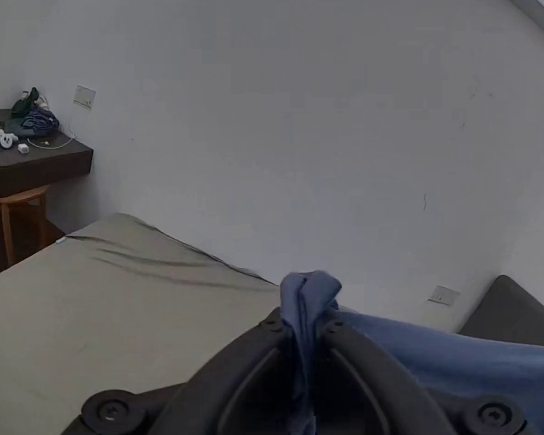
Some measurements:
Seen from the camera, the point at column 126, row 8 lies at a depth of 92.1 cm.
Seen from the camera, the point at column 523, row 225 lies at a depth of 93.9 cm.
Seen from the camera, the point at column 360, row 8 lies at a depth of 79.8 cm.
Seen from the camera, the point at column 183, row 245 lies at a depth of 121.9 cm.
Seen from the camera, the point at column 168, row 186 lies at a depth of 115.9 cm.
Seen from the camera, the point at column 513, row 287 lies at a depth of 88.2 cm.
